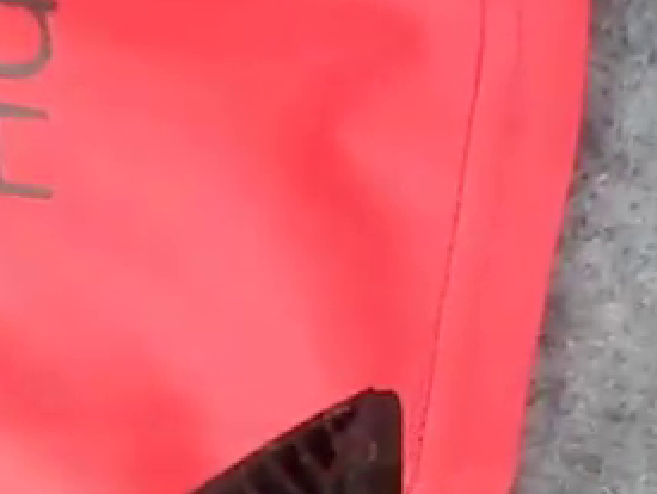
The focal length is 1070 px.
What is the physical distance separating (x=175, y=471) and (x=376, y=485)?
0.076 m

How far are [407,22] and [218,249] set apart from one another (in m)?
0.047

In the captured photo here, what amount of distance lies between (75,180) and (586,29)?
82mm

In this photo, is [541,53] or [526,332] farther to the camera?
[526,332]

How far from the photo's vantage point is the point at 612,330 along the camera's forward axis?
18.6 centimetres

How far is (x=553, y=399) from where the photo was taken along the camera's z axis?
0.193 metres

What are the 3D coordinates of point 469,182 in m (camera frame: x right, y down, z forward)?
(0.023, -0.011, 0.177)

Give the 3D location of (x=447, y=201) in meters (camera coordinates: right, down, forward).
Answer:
(0.020, -0.008, 0.179)

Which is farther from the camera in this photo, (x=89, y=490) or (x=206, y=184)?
(x=89, y=490)

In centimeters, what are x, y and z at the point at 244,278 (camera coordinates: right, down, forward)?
(-1.3, 0.5, 17.6)

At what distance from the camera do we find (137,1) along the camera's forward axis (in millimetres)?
169

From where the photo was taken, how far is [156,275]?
0.179 m

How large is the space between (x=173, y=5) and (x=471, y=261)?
63 mm

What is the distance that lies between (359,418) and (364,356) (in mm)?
59

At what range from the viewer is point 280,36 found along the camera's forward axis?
172 millimetres

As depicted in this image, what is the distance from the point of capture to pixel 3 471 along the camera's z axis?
0.631ft

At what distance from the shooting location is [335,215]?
0.177 meters

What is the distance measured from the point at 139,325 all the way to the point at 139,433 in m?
0.020

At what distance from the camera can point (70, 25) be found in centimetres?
16.5

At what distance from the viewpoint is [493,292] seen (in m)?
0.184
